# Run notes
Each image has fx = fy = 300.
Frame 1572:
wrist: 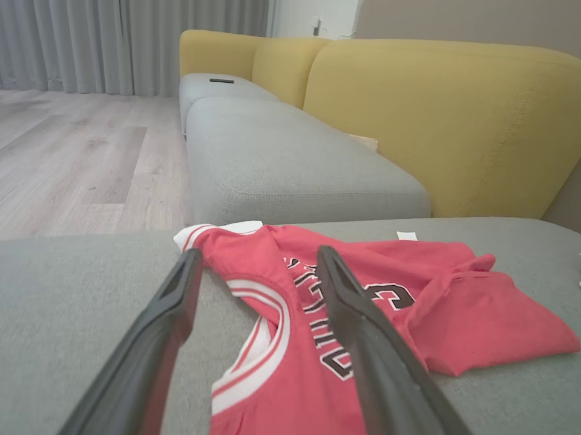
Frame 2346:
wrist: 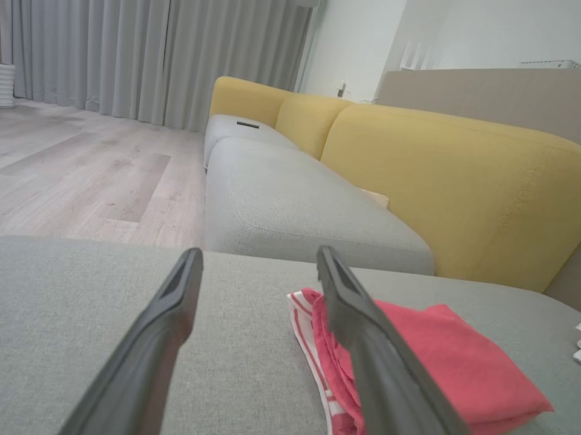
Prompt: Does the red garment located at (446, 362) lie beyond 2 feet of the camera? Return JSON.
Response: {"value": false}

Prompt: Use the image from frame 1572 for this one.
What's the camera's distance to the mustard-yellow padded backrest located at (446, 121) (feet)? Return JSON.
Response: {"value_ft": 2.6}

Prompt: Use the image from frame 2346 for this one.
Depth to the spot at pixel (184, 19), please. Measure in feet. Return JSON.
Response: {"value_ft": 10.0}

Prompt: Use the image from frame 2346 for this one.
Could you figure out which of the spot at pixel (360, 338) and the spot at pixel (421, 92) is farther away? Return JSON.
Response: {"value": "spot at pixel (421, 92)"}

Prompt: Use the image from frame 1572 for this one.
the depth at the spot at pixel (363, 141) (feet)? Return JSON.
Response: {"value_ft": 3.6}

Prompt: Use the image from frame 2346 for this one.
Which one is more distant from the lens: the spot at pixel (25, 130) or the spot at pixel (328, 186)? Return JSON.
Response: {"value": "spot at pixel (25, 130)"}

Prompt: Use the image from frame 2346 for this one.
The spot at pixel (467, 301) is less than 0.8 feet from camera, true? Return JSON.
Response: {"value": false}

